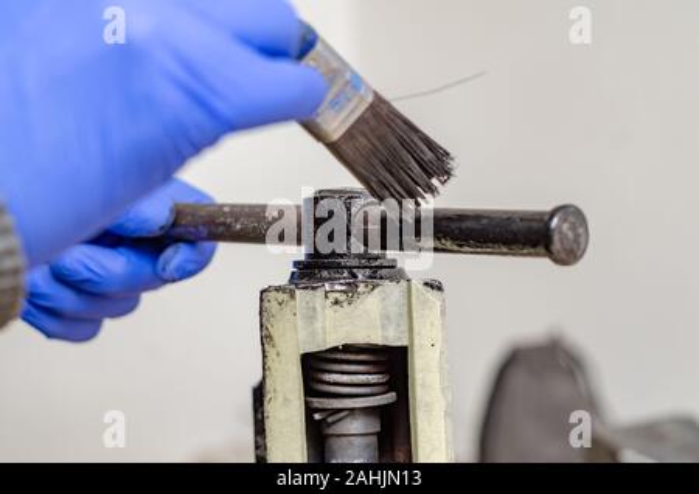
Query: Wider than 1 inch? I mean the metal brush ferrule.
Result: Yep
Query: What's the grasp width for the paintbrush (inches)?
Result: Something like 1.4 inches.
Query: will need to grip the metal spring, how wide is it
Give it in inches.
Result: It measures about 1.5 inches.
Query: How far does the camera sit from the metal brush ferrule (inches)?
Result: Estimated at 26.6 inches.
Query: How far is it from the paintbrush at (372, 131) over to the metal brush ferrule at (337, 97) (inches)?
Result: The distance is about 1.0 inches.
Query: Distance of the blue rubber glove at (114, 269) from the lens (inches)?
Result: Its depth is about 34.8 inches.
